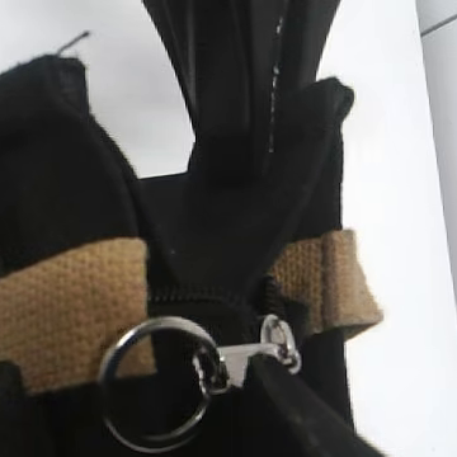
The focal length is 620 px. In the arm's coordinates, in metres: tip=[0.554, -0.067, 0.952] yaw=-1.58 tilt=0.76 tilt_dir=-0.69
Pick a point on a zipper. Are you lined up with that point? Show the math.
Zipper: at (192, 298)
Going straight down, the gripper lands at: (137, 412)
Offset right in the picture ≈ 0.008 m
Offset up in the picture ≈ 0.022 m
Picture right, in the arm's axes = (cos(yaw), sin(yaw)) = (cos(-1.58), sin(-1.58)) = (-0.009, -1.000)
Picture up, in the arm's axes = (-sin(yaw), cos(yaw)) = (1.000, -0.009)
Move = offset right × picture right + offset up × picture up = 0.008 × (-0.009, -1.000) + 0.022 × (1.000, -0.009) = (0.022, -0.008) m
Goal = tip + move = (0.554, -0.067) + (0.022, -0.008) = (0.576, -0.075) m
Length of the move = √(0.022² + (-0.008)²) = 0.023 m
Lined up (within 0.02 m)? 0.023 ≥ 0.02, so no
